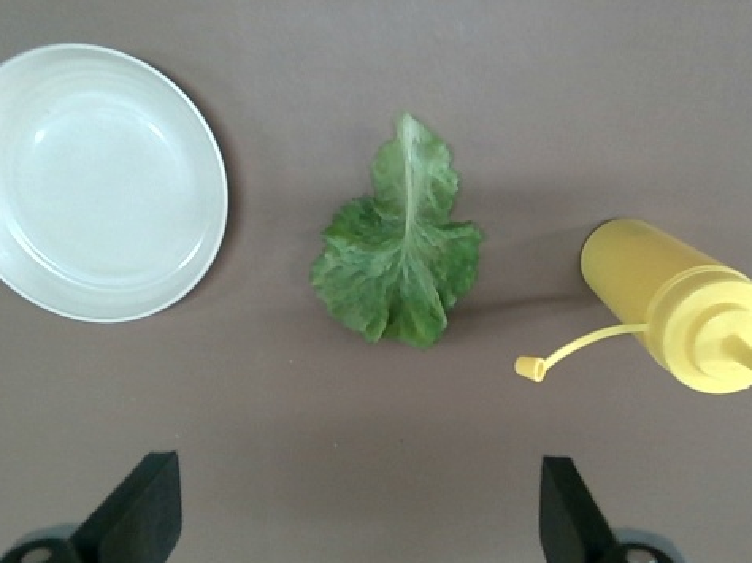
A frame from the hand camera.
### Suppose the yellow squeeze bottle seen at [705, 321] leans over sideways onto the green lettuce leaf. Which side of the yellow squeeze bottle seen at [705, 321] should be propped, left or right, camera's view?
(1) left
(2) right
1

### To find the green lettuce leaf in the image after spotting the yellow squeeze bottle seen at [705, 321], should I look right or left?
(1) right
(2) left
2

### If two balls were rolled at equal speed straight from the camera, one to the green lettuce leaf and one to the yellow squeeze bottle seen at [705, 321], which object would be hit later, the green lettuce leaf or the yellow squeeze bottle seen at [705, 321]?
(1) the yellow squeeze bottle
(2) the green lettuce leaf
2

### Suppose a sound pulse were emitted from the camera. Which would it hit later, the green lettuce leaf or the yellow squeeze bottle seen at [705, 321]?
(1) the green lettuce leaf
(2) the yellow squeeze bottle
1

